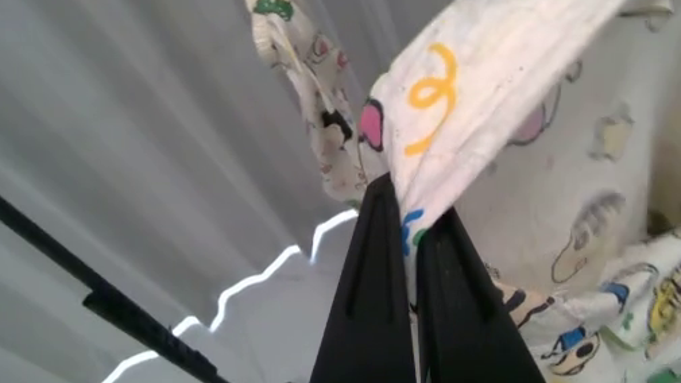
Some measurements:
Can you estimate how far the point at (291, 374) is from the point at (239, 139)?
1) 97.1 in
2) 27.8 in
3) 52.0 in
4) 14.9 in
2)
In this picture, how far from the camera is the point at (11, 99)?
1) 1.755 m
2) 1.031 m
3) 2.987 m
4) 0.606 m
2)
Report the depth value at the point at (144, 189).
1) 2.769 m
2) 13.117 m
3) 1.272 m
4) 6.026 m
3)
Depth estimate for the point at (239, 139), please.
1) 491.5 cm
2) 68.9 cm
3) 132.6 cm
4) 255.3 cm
3)
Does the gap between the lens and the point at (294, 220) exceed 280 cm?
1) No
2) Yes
1)
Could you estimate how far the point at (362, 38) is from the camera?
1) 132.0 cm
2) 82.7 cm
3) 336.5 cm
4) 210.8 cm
1)
